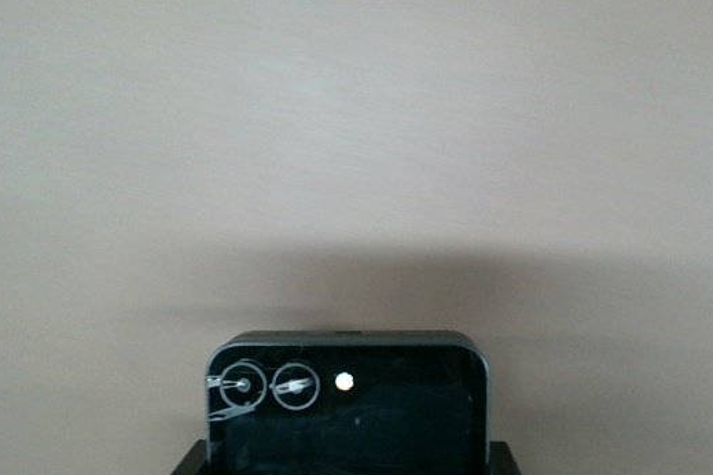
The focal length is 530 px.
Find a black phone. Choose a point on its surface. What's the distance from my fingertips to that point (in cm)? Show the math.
Where the fingertips would meet: at (351, 461), depth ≈ 16.4 cm
Black phone: at (348, 439), depth ≈ 13.1 cm
Ahead = object depth - fingertip depth = 13.1 - 16.4 = -3.3 cm
Right of the fingertips ≈ 0.1 cm
Down from the fingertips ≈ -1.8 cm
Total distance = sqrt(ahead^2 + right^2 + down^2) = sqrt((-3.3)^2 + 0.1^2 + (-1.8)^2) = 3.8 cm
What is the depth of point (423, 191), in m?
0.190
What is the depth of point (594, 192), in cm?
18.8
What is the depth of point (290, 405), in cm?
13.0
